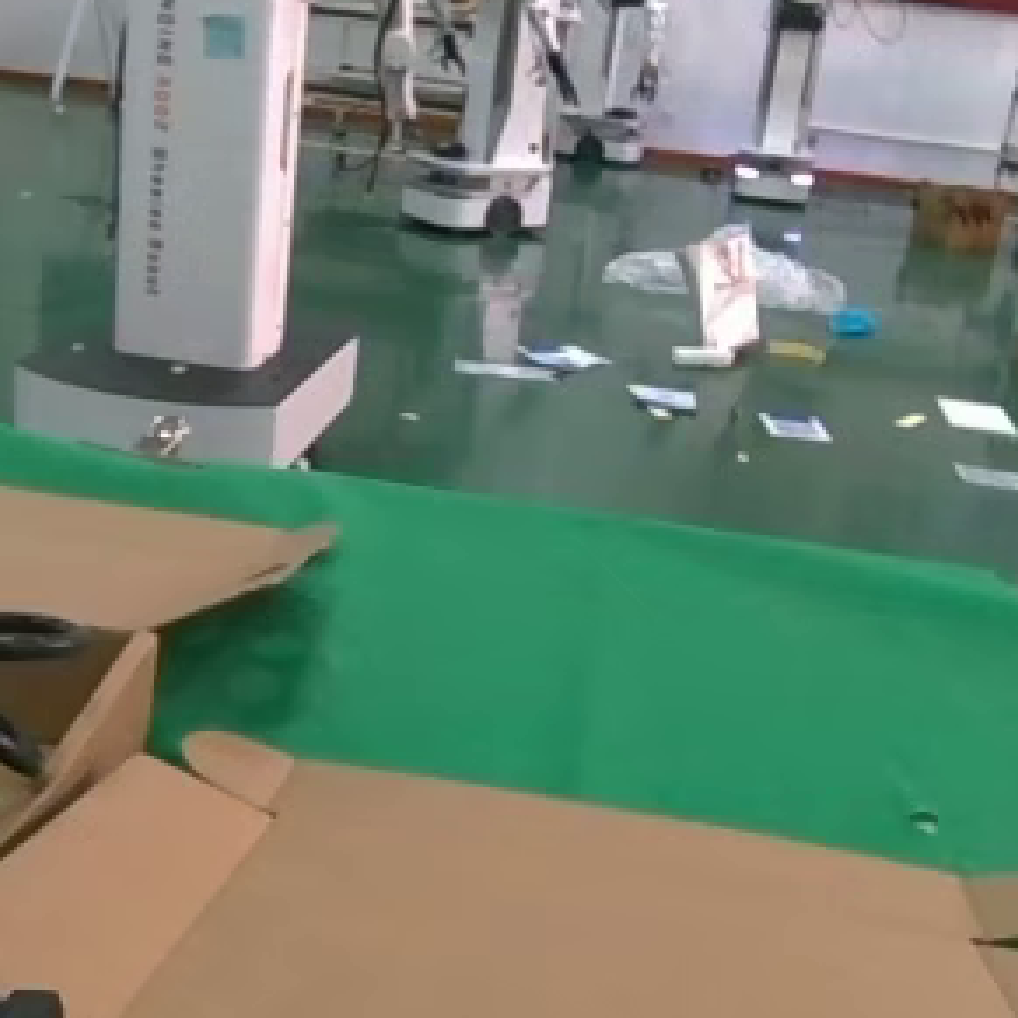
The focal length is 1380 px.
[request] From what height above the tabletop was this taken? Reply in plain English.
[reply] The camera is at 28.6 centimetres.
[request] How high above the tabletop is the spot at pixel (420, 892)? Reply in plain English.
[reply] It's 2.0 centimetres up.
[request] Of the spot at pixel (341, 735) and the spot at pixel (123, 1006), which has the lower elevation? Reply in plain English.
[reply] It's the spot at pixel (341, 735).
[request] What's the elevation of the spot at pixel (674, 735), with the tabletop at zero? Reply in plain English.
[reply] It's 0.0 centimetres up.
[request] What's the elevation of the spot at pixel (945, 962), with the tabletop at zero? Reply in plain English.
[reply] It's 1.6 centimetres up.
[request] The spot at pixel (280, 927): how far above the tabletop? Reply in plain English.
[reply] Its height is 2.9 centimetres.
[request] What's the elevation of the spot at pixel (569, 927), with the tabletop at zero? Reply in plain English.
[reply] It's 2.2 centimetres up.
